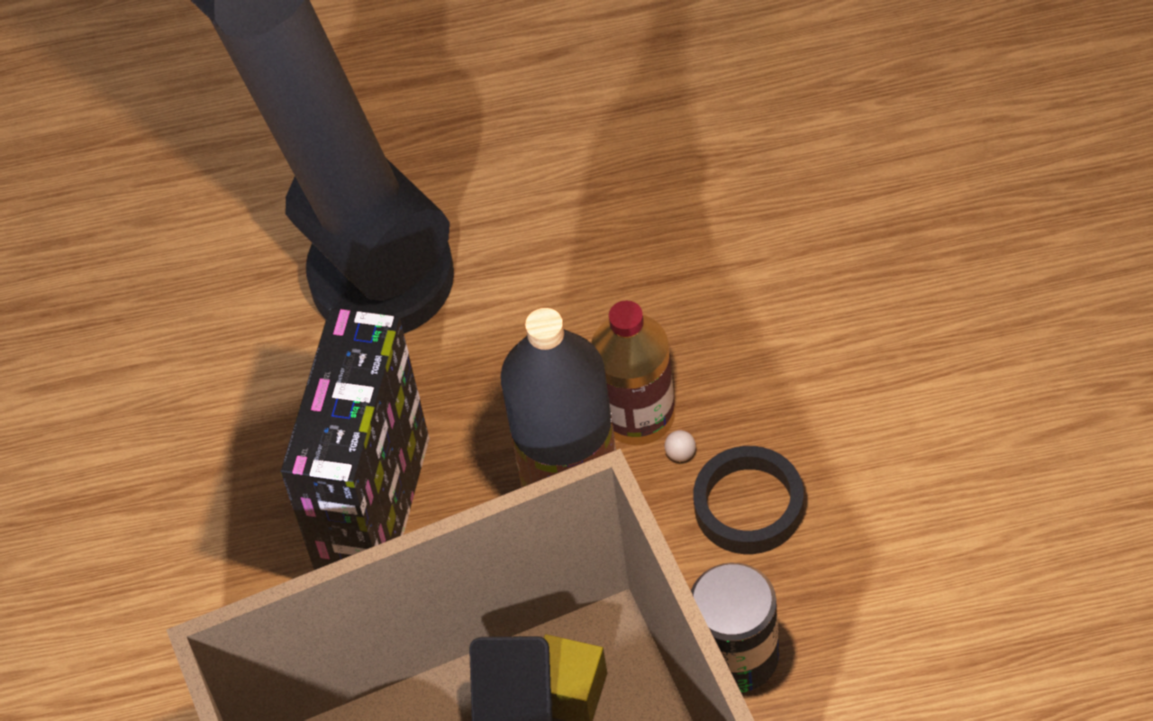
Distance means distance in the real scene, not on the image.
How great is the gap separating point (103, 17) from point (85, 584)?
0.66 metres

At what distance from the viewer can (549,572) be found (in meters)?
2.48

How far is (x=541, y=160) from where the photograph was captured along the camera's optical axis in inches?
111.23

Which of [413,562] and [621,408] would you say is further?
[621,408]

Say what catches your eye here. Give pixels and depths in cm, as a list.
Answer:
- bottle (636,374): 254.5 cm
- can (740,620): 241.8 cm

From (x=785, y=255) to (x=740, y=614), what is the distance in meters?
0.45

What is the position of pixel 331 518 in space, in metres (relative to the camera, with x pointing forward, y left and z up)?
(2.475, 0.211, -0.136)

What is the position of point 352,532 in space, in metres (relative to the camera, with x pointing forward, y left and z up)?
(2.488, 0.193, -0.148)

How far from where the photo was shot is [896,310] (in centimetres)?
269.9

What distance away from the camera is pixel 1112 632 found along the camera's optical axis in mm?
2505

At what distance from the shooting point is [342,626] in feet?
7.93

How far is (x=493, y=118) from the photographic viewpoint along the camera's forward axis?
2.86 metres

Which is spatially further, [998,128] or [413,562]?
[998,128]

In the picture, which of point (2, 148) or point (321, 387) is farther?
point (2, 148)

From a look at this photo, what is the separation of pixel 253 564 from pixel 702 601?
1.438ft

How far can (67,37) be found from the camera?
9.706 feet

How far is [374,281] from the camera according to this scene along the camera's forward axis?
2646 mm

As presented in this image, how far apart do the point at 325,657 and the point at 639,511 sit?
1.008 ft
